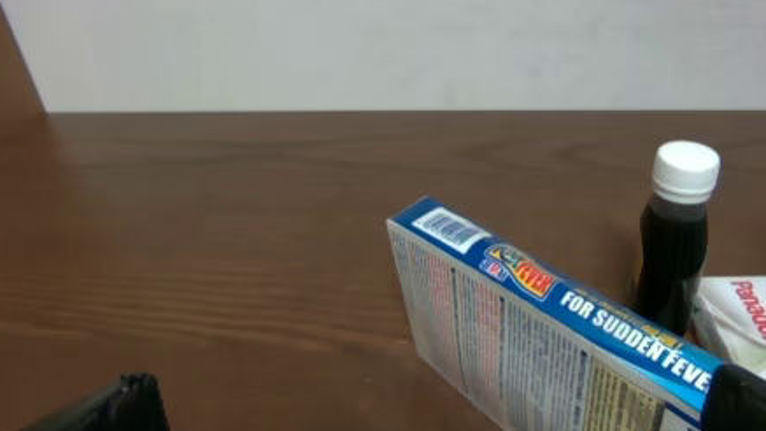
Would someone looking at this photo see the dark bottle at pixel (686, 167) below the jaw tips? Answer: no
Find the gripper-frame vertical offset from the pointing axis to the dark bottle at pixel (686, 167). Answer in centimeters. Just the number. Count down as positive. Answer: 3.4
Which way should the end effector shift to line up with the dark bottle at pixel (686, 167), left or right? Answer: right
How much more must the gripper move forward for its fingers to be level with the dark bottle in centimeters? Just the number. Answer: 18.0
